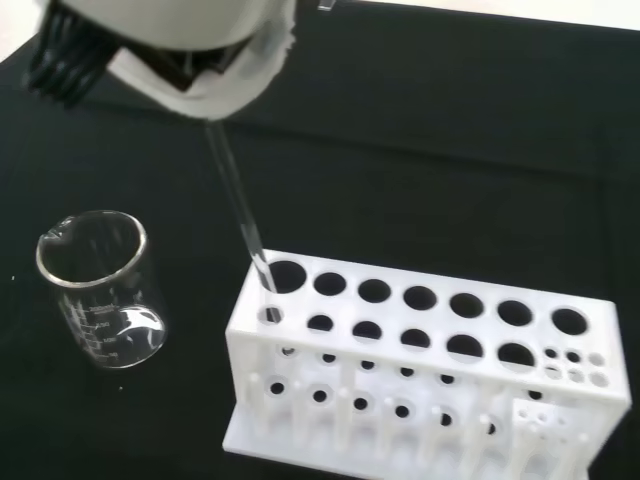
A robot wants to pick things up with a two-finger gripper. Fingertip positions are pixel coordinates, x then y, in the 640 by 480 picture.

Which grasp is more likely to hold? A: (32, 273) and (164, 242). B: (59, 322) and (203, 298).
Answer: A

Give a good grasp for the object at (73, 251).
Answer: [[33, 298], [168, 252]]

